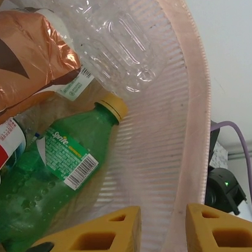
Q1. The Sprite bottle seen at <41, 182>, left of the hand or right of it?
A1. left

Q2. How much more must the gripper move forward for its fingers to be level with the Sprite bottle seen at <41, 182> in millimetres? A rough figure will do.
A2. about 89 millimetres

